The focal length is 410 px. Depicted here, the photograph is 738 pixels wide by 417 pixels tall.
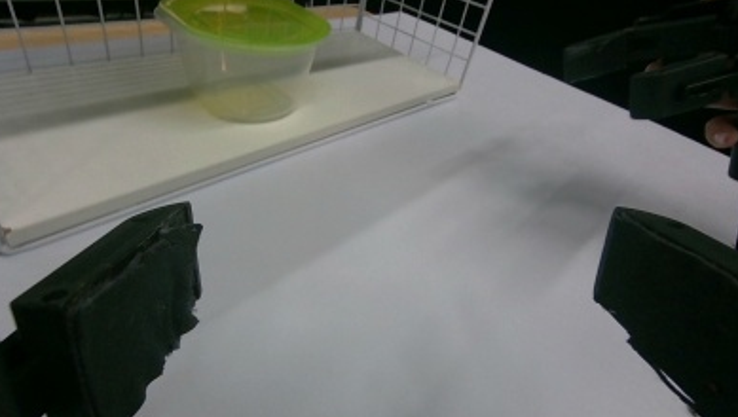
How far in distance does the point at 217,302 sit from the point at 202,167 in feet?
0.292

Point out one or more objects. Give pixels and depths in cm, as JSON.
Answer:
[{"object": "tub", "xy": [241, 44], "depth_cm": 24.1}]

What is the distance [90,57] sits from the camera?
30.8cm

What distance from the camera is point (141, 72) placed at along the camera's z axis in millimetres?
307

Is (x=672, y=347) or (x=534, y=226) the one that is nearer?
(x=672, y=347)

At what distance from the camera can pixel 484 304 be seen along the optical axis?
224mm

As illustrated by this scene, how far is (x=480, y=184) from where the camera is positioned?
0.316m

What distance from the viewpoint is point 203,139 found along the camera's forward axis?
261 mm

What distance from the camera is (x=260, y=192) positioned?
0.836 ft

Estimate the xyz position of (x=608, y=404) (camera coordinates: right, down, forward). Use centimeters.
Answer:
(11.0, 9.1, 19.2)

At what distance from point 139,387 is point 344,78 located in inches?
13.61

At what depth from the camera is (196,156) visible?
24.6 cm

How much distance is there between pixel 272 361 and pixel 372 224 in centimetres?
10.7

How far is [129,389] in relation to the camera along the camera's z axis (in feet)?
0.217

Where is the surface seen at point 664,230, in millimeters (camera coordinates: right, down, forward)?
(54, 4, 76)

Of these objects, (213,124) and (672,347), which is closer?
(672,347)

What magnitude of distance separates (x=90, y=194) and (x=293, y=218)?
0.104 metres

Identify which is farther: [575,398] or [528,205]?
[528,205]
